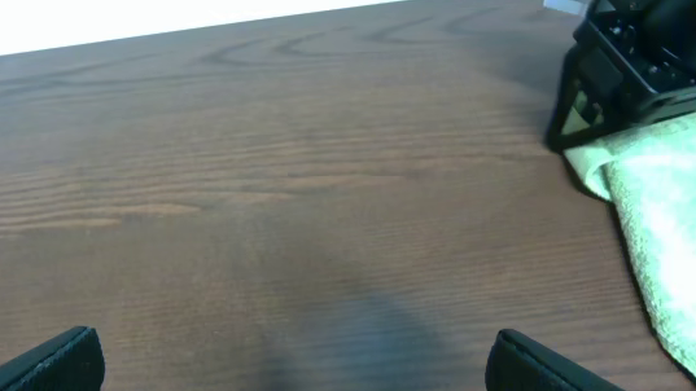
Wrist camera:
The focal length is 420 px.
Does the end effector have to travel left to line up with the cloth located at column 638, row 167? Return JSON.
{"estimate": false}
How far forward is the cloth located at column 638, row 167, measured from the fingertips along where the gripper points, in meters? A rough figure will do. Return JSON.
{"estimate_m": 0.20}
